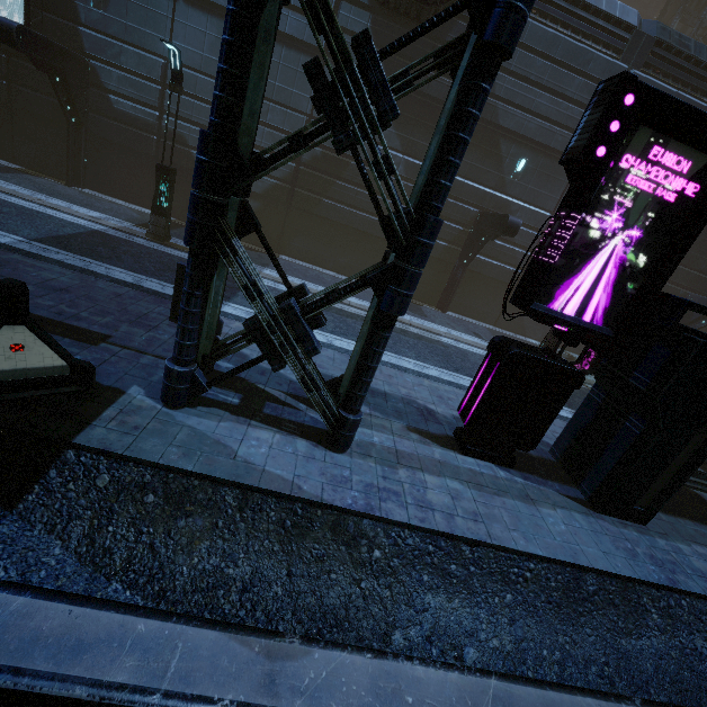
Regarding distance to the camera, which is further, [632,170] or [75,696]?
[632,170]

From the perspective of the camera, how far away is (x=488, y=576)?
5.02 metres

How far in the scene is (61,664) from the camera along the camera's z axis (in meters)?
2.84

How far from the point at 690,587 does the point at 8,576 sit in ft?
30.0

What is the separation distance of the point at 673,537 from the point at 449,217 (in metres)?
14.3

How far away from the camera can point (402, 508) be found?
5.08m

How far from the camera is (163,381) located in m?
5.18

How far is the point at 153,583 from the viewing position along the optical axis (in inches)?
159

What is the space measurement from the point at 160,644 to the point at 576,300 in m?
6.87

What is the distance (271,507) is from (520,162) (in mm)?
17913

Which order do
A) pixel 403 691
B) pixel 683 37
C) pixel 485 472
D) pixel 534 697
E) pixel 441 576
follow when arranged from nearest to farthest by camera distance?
pixel 403 691 < pixel 534 697 < pixel 441 576 < pixel 485 472 < pixel 683 37

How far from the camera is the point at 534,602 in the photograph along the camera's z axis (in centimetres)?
507

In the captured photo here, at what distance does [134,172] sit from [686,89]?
24445mm

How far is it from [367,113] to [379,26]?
14390 mm

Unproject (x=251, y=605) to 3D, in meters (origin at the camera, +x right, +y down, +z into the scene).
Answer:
(-1.18, 2.91, 4.18)

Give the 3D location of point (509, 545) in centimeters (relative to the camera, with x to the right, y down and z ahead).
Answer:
(222, 273, 513)

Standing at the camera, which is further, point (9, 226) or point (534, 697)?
point (9, 226)

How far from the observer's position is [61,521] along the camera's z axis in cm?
409

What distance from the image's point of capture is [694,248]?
17969mm

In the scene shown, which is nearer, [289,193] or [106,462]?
[106,462]

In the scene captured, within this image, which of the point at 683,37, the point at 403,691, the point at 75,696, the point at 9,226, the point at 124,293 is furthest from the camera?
the point at 683,37

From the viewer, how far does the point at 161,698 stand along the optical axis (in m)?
2.86

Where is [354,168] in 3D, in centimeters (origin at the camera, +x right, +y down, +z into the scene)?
(2, -830, 1612)
